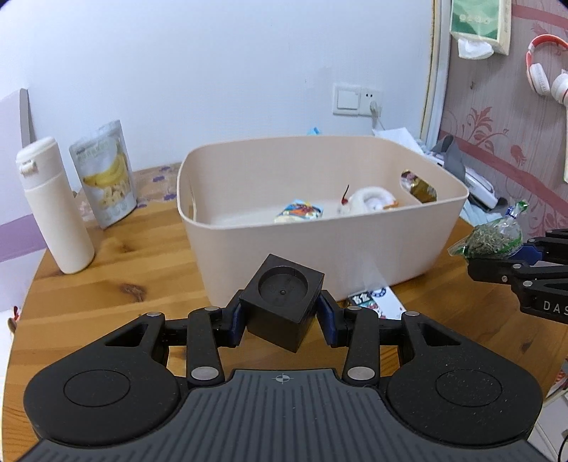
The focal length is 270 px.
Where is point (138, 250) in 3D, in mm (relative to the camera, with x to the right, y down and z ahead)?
(-197, 24, 324)

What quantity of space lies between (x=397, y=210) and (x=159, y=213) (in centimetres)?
35.9

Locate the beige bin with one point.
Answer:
[312, 256]

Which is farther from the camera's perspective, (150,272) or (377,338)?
(150,272)

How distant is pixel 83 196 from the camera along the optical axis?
0.456 metres

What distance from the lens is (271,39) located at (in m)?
0.500

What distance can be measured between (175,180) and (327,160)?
1.019 ft

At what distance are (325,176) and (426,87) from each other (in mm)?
695

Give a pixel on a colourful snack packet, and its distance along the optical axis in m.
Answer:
[300, 211], 0.357 m

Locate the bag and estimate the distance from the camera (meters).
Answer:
(492, 240), 0.163 meters

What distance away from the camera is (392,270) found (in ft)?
0.807

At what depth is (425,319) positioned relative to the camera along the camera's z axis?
0.287 feet

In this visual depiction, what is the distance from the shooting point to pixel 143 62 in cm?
42.4

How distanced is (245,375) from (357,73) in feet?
2.528

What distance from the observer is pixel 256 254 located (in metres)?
0.183

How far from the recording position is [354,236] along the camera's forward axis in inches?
7.58

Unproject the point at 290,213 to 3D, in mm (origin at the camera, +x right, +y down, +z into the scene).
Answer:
(10, -26, 356)

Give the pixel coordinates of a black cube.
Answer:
[282, 304]

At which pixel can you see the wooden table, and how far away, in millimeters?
(107, 270), 288 millimeters

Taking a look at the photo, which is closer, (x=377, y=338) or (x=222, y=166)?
(x=377, y=338)

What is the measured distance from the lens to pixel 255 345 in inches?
8.75

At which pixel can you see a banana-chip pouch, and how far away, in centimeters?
[107, 174], 34.5 centimeters

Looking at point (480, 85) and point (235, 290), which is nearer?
point (235, 290)
